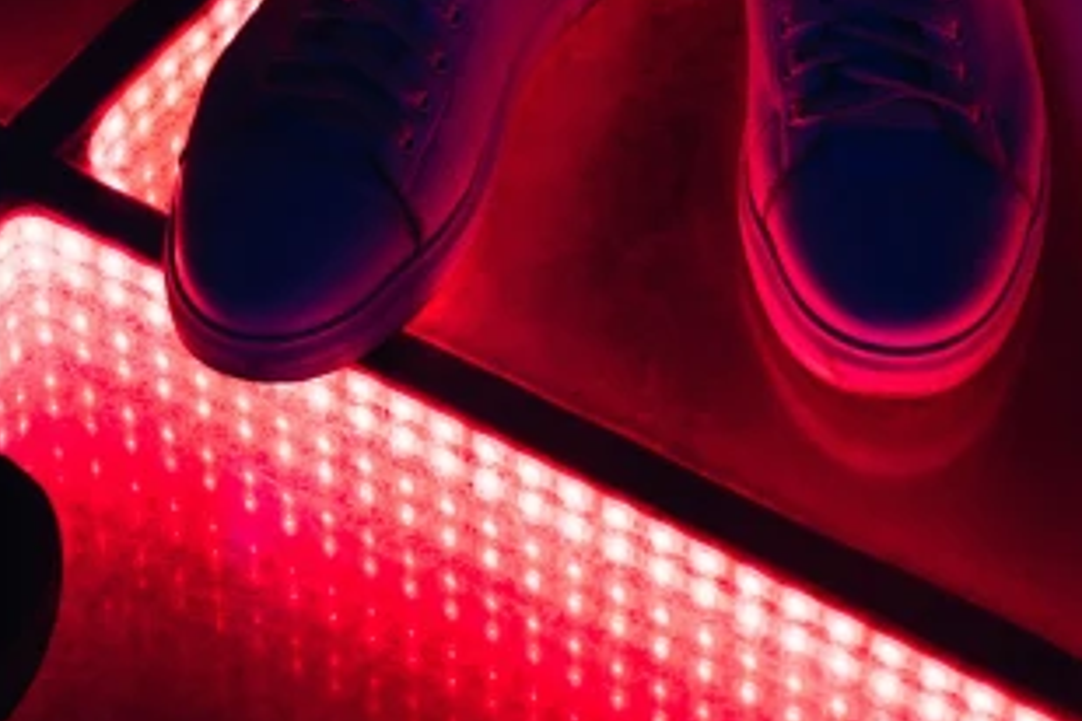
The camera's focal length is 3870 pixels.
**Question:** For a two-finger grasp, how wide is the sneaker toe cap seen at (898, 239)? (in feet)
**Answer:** 0.3

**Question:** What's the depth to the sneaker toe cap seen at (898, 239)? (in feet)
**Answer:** 4.2

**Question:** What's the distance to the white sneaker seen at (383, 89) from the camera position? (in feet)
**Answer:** 4.4

